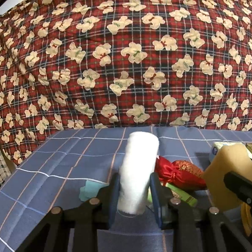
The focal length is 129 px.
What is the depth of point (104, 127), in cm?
47.4
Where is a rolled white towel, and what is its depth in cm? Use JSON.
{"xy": [138, 172], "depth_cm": 11.0}
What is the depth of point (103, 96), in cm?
38.6
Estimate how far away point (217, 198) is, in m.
0.12
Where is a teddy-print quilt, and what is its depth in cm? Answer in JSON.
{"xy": [138, 63], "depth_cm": 32.7}
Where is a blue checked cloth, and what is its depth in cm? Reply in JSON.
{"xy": [58, 160], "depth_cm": 28.1}
